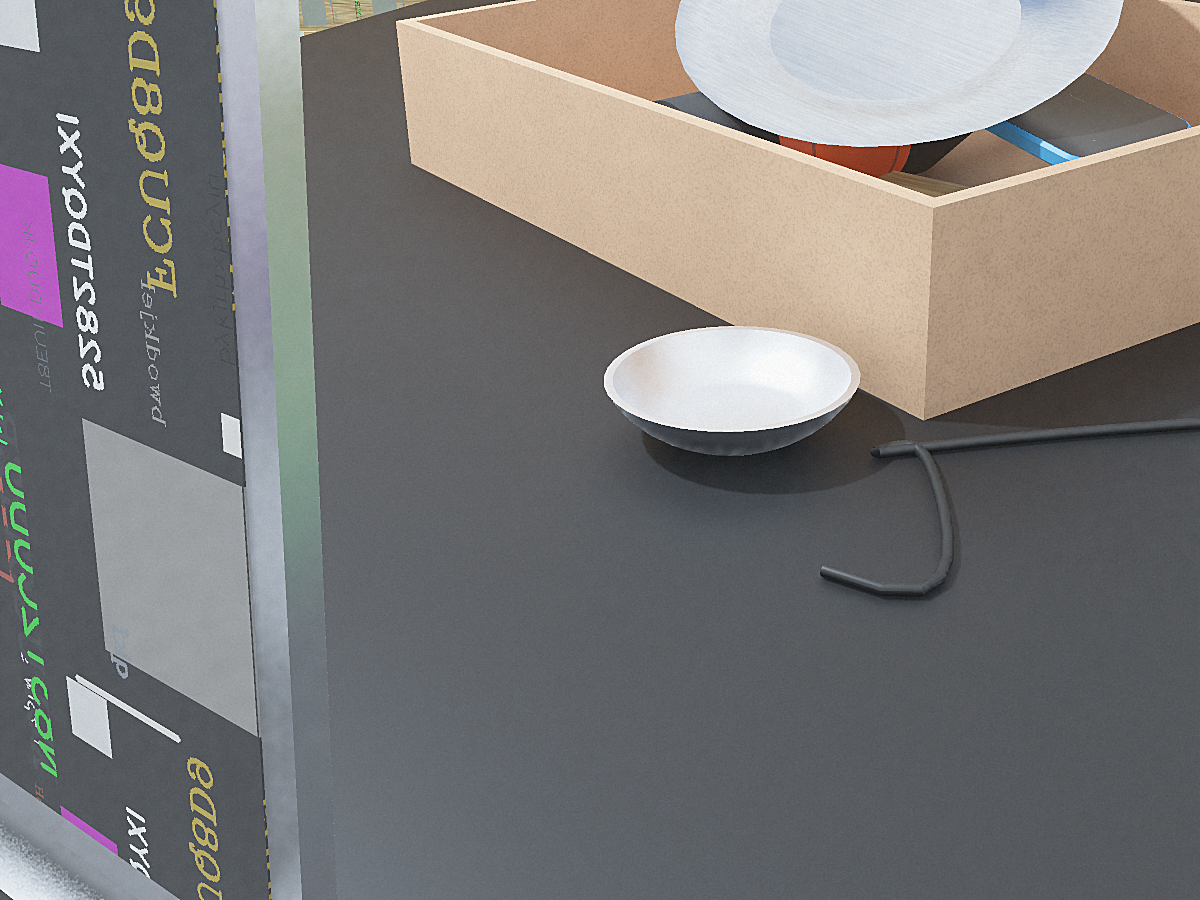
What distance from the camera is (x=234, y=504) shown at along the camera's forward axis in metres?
0.262

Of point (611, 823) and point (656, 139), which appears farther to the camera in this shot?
point (656, 139)

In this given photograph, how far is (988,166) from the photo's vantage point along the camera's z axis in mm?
770

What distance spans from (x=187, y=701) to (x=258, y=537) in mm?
47

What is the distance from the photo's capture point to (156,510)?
278 millimetres

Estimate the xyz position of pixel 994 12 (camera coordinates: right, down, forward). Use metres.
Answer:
(0.176, -0.195, 0.698)

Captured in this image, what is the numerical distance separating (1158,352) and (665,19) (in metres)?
0.410

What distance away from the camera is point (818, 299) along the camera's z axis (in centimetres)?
56.2

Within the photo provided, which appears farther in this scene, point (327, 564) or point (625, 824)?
point (327, 564)

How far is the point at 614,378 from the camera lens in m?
0.529

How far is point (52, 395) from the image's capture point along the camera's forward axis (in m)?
0.291

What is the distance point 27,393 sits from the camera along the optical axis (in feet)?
0.975

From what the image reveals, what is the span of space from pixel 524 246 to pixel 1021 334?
25.2cm

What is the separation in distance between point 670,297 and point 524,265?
7.8 centimetres

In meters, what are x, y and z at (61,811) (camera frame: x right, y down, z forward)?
(-0.116, 0.078, 0.336)

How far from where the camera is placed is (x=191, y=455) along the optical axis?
0.266 m

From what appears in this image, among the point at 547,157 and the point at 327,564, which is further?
the point at 547,157

